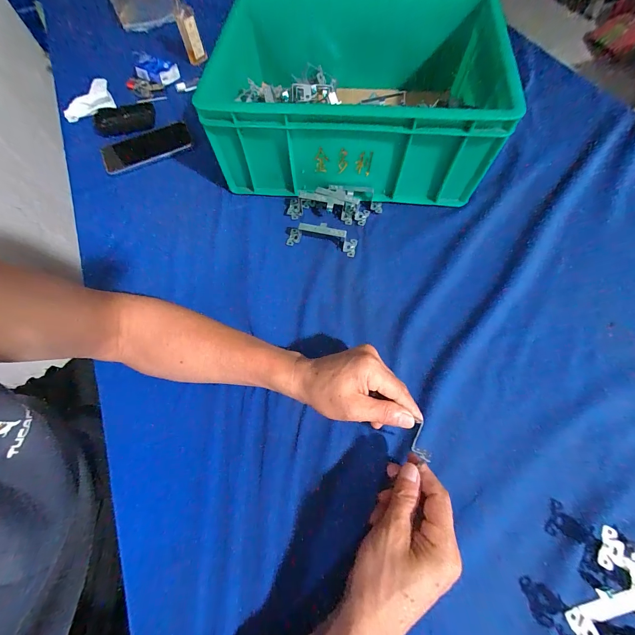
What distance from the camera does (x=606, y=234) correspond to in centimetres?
43.3

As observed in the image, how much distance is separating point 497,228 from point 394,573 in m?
0.45

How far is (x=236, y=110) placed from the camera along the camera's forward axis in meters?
0.34

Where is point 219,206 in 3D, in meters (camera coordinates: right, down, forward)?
(-0.168, -0.190, 0.483)

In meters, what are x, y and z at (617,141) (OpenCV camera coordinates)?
(0.510, -0.301, 0.499)

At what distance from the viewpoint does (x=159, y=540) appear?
326 millimetres

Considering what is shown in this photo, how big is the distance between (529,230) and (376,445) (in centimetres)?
39.0

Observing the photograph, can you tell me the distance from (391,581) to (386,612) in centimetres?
2.0

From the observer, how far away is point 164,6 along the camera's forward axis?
0.61 m

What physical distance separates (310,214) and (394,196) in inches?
5.35

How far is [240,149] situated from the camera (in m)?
0.41

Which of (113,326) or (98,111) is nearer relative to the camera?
(113,326)

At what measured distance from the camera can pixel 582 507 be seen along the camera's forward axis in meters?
0.30

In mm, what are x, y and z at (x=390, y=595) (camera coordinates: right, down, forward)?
(54, 210, 218)

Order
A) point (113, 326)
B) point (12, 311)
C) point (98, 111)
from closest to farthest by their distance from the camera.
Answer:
point (12, 311)
point (113, 326)
point (98, 111)

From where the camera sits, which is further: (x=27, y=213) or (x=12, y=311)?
(x=27, y=213)

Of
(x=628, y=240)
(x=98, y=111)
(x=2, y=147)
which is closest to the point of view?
(x=628, y=240)

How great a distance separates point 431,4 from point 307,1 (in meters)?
0.19

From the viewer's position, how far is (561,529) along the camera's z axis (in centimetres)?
29.2

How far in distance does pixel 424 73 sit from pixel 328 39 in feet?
0.63

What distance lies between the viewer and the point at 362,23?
1.603ft

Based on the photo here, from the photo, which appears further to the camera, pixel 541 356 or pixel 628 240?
pixel 628 240

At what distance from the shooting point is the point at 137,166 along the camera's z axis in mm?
497
